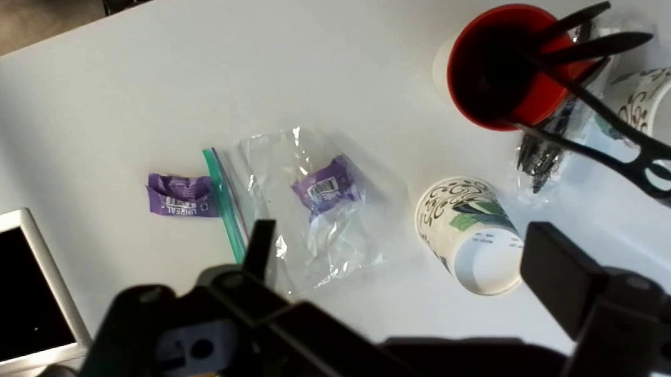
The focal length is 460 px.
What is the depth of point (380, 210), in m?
0.479
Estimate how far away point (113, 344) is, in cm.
9.1
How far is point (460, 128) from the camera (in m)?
0.452
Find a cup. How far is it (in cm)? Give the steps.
Position in the image: (466, 230)
Opposite edges: (435, 256), (507, 217)
Size in pixels = sqrt((507 - 435)**2 + (256 - 217)**2) = 82 px
Real size ~ 6.7 cm
Depth = focal length * real size / size in pixels = 460 * 6.7 / 82 = 37.6 cm
